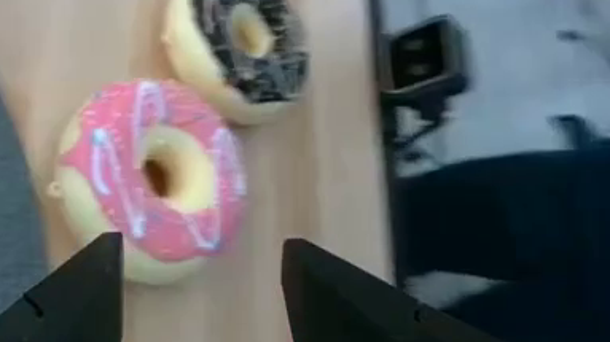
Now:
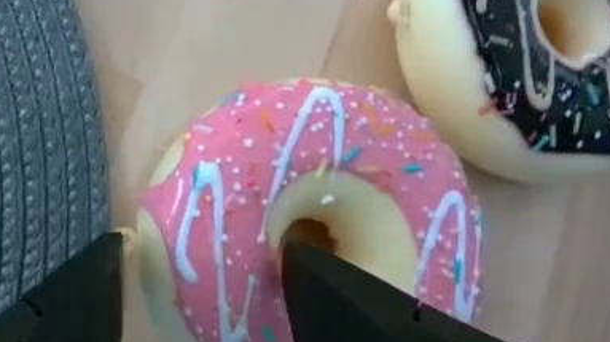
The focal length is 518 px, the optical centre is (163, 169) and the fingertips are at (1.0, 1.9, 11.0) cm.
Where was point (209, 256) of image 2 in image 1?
[113, 179]
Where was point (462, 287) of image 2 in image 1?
[236, 176]
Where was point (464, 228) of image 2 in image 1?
[229, 144]
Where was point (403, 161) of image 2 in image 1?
[193, 114]
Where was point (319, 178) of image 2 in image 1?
[156, 129]
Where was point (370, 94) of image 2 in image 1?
[169, 82]
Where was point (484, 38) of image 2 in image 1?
[215, 47]
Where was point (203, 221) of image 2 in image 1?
[104, 161]
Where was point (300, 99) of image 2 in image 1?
[135, 88]
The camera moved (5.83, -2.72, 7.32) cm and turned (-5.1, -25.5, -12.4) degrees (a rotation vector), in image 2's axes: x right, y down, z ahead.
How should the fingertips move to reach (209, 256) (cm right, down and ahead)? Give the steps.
In image 1: (113, 179)
Lens distortion: small
With the camera's turn undone = (113, 179) rotated by (5.1, 25.5, 12.4) degrees = (354, 146)
Shift in x = 354 - 209 = 145 px
Pixels from centre = 354 - 163 = 191 px
Depth = (focal length × move right - pixels from centre × move ahead) / shift = (518 × 5.83 - 191 × 7.32) / 145 = (3019.94 - 1398.12) / 145 = 1621.82 / 145 = 11.2 cm
Right of the camera = (x - centre x) × depth / focal length = (209 - 163) × 11.2 / 518 = 1.0 cm
Down from the camera = (y - centre y) × depth / focal length = (256 - 169) × 11.2 / 518 = 1.9 cm
From the fingertips = (right, down, depth) - fingertips = (1.0, 1.9, 11.2) - (1.0, 1.9, 11.0) = (0.0, 0.0, 0.2) cm
Between the fingers? yes
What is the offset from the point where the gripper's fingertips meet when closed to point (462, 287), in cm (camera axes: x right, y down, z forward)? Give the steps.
In image 1: (236, 176)
Lens distortion: small
With the camera's turn undone = (236, 176) rotated by (5.1, 25.5, 12.4) degrees = (506, 173)
Shift in y = 173 - 287 = -114 px
Pixels from centre = 173 - 169 = 4 px
Depth = (focal length × move down - pixels from centre × move ahead) / shift = (518 × (-2.72) - 4 × 7.32) / (-114) = (-1408.96 - 29.28) / (-114) = -1438.24 / (-114) = 12.6 cm
Right of the camera = (x - centre x) × depth / focal length = (462 - 163) × 12.6 / 518 = 7.3 cm
Down from the camera = (y - centre y) × depth / focal length = (287 - 169) × 12.6 / 518 = 2.9 cm
From the fingertips = (right, down, depth) - fingertips = (7.3, 2.9, 12.6) - (1.0, 1.9, 11.0) = (6.3, 1.0, 1.6) cm
Between the fingers? no
